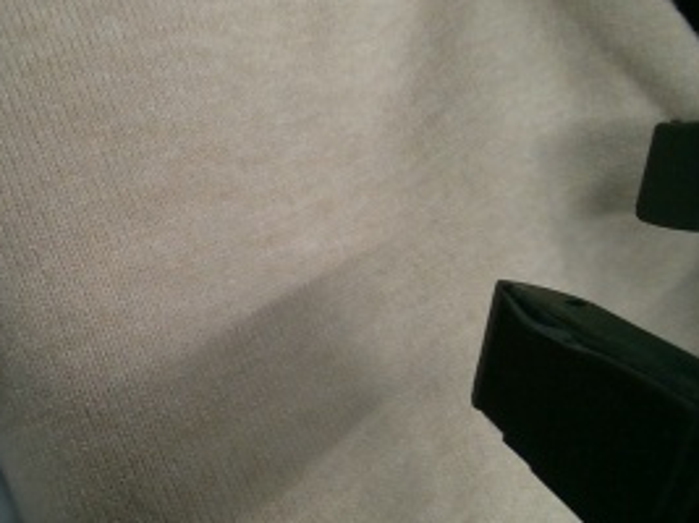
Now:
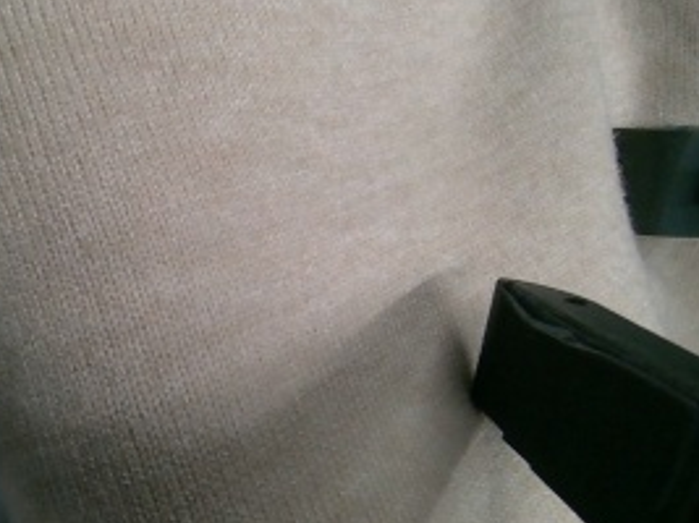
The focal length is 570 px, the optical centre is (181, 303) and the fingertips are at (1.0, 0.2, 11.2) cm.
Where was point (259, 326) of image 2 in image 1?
[185, 329]
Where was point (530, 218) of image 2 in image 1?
[443, 223]
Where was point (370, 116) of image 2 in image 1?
[291, 149]
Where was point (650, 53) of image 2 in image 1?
[571, 63]
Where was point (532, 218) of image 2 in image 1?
[446, 222]
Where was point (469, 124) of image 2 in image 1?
[390, 144]
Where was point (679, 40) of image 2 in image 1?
[595, 49]
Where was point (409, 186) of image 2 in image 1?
[331, 204]
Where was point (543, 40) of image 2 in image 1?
[456, 67]
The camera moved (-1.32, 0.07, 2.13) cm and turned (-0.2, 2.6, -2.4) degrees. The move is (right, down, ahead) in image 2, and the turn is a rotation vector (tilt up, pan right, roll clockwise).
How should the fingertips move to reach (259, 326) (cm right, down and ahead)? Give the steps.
Same point in image 1: (185, 329)
Lens distortion: small
Without the rotation = (185, 329) rotated by (0.2, -2.6, 2.4) degrees = (158, 327)
Disparity in x = 158 - 259 = -101 px
Pixels from centre = 158 - 181 = -23 px
Depth = (focal length * move right - pixels from centre * move ahead) / disparity = (570 * (-1.32) - (-23) * 2.13) / (-101) = (-752.4 - (-48.99)) / (-101) = -703.41 / (-101) = 7.0 cm
Right of the camera = (x - centre x) * depth / focal length = (259 - 181) * 7.0 / 570 = 1.0 cm
Down from the camera = (y - centre y) * depth / focal length = (326 - 303) * 7.0 / 570 = 0.3 cm
Offset = (right, down, depth) - fingertips = (1.0, 0.3, 7.0) - (1.0, 0.2, 11.2) = (0.0, 0.1, -4.2) cm
Between the fingers? maybe
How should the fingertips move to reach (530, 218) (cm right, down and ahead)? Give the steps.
Same point in image 1: (443, 223)
Lens distortion: small
Without the rotation = (443, 223) rotated by (0.2, -2.6, 2.4) degrees = (415, 233)
Disparity in x = 415 - 530 = -115 px
Pixels from centre = 415 - 181 = 234 px
Depth = (focal length * move right - pixels from centre * move ahead) / disparity = (570 * (-1.32) - 234 * 2.13) / (-115) = (-752.4 - 498.42) / (-115) = -1250.82 / (-115) = 10.9 cm
Right of the camera = (x - centre x) * depth / focal length = (530 - 181) * 10.9 / 570 = 6.7 cm
Down from the camera = (y - centre y) * depth / focal length = (218 - 303) * 10.9 / 570 = -1.6 cm
Offset = (right, down, depth) - fingertips = (6.7, -1.6, 10.9) - (1.0, 0.2, 11.2) = (5.7, -1.8, -0.3) cm
Between the fingers? no
